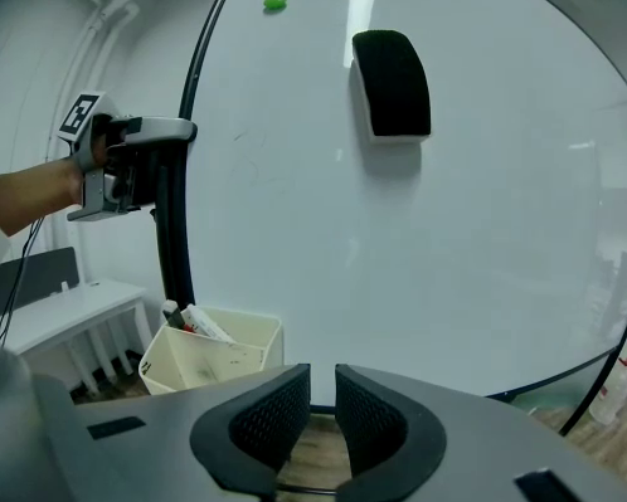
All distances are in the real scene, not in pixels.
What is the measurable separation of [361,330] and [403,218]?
126 millimetres

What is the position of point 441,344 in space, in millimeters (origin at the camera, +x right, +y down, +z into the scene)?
(149, 107, 178)

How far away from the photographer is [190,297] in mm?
222

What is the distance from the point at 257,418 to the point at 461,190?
9.20 inches

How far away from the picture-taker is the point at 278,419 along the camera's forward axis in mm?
67

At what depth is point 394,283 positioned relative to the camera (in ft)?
0.595

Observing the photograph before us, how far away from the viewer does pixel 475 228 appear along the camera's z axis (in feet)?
0.521

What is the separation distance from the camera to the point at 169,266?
21.8 cm

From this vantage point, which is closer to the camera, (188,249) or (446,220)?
(446,220)

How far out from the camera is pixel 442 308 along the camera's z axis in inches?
6.87

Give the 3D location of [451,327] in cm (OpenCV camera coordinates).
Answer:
(15.7, 8.6, 17.5)

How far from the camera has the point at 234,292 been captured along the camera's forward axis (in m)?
0.212

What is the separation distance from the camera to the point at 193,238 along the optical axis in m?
0.213

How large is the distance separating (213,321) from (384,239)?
221mm

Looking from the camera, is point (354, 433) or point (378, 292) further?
point (378, 292)

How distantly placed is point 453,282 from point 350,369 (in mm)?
154

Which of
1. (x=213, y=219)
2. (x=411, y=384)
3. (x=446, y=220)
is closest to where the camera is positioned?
(x=411, y=384)
